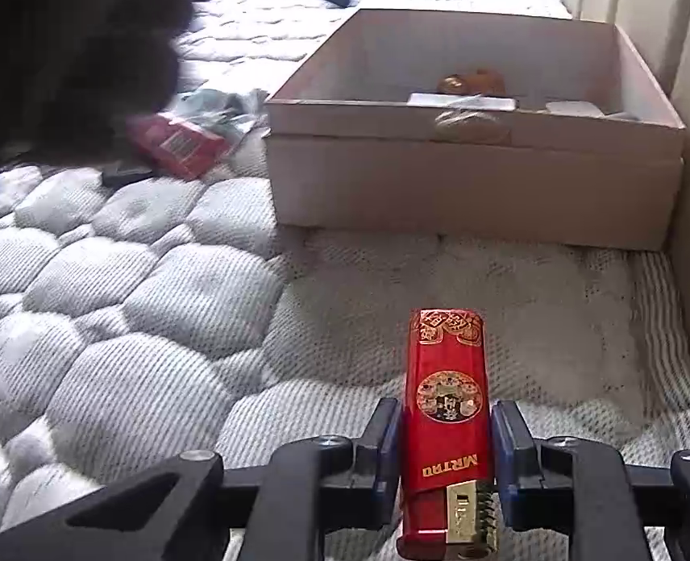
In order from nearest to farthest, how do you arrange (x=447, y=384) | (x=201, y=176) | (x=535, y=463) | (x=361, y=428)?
(x=535, y=463) → (x=447, y=384) → (x=361, y=428) → (x=201, y=176)

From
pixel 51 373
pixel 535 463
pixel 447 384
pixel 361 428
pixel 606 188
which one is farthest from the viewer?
pixel 606 188

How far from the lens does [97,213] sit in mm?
340

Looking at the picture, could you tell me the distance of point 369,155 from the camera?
0.896 feet

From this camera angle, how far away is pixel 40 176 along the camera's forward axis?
387mm

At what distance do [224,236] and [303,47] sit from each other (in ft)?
1.052

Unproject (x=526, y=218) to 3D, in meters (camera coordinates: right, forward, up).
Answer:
(0.085, 0.274, 0.029)

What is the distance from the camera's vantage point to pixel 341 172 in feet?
0.926

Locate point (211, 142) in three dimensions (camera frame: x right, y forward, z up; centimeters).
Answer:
(-8.6, 36.7, 8.6)

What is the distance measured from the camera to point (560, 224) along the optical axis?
0.271 m

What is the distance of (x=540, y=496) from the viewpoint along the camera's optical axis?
8.6 cm

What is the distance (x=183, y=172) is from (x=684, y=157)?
0.927ft

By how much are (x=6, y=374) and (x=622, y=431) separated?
0.244 metres

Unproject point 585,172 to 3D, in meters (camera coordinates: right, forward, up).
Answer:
(0.107, 0.251, 0.049)

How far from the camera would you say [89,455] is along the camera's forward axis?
195mm

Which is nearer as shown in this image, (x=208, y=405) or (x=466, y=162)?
(x=208, y=405)

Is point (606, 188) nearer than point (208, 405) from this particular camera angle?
No

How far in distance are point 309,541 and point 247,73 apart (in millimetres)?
491

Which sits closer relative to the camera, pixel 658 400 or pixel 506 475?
pixel 506 475

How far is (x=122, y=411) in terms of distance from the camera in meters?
0.210

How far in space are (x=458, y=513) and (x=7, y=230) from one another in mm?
336

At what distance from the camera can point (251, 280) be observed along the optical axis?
0.278 m

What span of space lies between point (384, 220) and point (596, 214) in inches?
4.04
